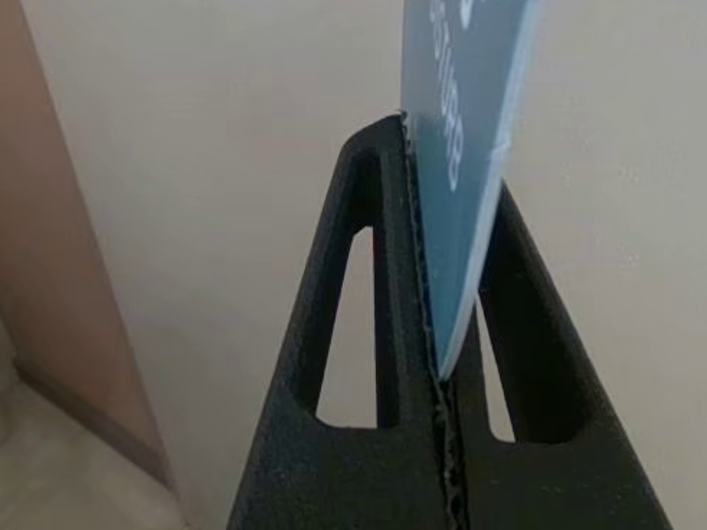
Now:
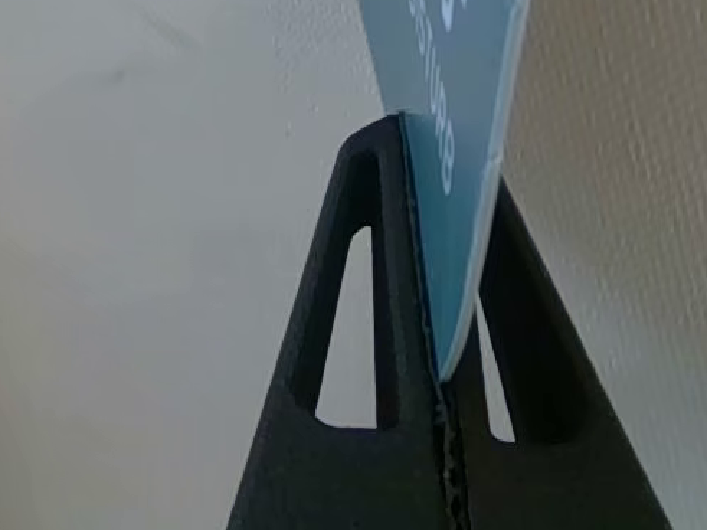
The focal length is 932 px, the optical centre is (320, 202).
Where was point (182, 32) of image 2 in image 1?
out of view
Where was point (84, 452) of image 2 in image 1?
[154, 55]
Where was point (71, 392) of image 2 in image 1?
[137, 14]
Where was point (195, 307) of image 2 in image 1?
out of view
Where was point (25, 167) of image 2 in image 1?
out of view
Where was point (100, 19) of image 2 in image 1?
out of view
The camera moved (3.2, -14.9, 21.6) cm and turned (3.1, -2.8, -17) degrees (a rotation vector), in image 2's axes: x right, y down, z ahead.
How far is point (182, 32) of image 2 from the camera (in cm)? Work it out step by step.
Same point in image 1: out of view, so can't triangulate
Estimated depth ~ 15.7 cm
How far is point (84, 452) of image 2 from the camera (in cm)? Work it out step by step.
Same point in image 1: (154, 55)
Lens distortion: small
Corrected for the turn = (154, 55) rotated by (-3.1, 2.8, 17) degrees = (243, 72)
Parallax in y = 72 - 452 = -380 px
Pixels from centre = 72 - 202 = -130 px
Depth = (focal length * move down - pixels from centre * move ahead) / parallax = (932 * (-14.9) - (-130) * 21.6) / (-380) = (-13886.8 - (-2808)) / (-380) = -11078.8 / (-380) = 29.2 cm
